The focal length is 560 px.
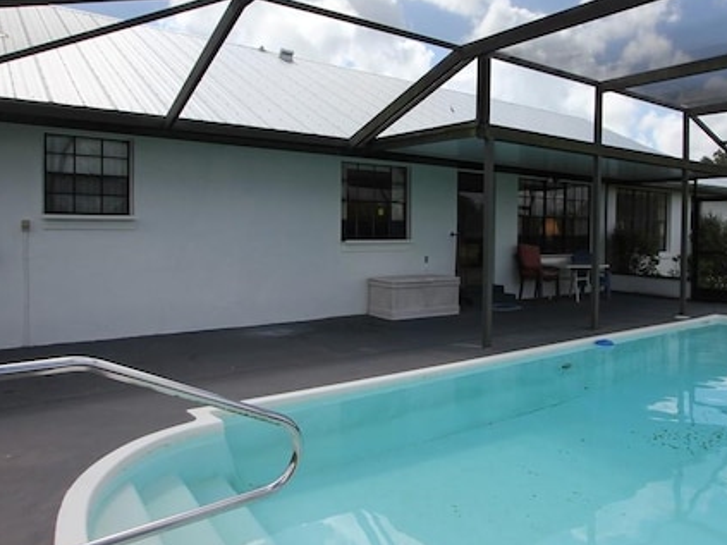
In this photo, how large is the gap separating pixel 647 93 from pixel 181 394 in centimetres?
923

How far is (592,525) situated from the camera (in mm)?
3767

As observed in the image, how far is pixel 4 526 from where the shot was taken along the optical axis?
309cm

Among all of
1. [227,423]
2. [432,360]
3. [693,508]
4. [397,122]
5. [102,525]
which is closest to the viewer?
[102,525]

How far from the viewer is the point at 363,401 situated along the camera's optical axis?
5.53 m

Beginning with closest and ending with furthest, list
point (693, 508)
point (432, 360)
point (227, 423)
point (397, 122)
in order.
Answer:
point (693, 508)
point (227, 423)
point (432, 360)
point (397, 122)

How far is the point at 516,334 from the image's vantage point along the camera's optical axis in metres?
8.04

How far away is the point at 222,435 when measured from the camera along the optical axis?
459 cm

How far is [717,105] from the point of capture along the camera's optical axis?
927 cm

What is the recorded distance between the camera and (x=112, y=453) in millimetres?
3965

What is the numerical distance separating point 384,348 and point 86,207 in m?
4.27

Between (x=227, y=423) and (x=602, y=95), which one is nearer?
(x=227, y=423)

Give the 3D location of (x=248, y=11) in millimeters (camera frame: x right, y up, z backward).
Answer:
(-1113, 2564, -5442)

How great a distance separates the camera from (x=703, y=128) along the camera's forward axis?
33.1 feet

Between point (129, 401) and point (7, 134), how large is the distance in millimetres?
3942

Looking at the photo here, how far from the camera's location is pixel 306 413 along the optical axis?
5174 mm

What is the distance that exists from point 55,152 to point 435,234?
248 inches

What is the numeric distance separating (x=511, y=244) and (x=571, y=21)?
22.0ft

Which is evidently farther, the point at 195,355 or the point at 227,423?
the point at 195,355

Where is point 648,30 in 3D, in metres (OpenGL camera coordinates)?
(3.35, 2.85, -6.08)

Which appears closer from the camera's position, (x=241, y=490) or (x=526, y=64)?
(x=241, y=490)

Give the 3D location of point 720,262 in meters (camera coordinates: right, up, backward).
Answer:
(7.97, 0.22, -11.67)

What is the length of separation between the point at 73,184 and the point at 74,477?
493 cm
